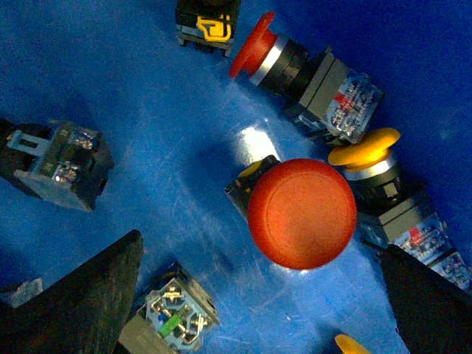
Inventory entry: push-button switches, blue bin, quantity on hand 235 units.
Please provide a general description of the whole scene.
Several push-button components with red, orange and yellow parts are scattered over a blue surface. Many have dark or grey bodies with metallic details, and they lie in various orientations. Dark, blurred gripper fingers are visible at the lower left and lower right.
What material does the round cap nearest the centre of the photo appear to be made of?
Plastic
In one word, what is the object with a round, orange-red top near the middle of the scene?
Button
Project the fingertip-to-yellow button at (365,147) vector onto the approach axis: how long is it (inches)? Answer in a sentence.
Measured along the approach axis, the fingertips are short of the yellow button at (365,147) by 2.1 inches.
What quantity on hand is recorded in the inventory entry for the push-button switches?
235 units
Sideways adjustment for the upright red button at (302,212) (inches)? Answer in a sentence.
In the left-right direction, the upright red button at (302,212) is displaced from the claw by 0.5 inches right.
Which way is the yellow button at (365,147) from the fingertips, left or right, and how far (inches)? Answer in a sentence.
The left-right offset of the yellow button at (365,147) with respect to the end effector is 2.1 inches right.
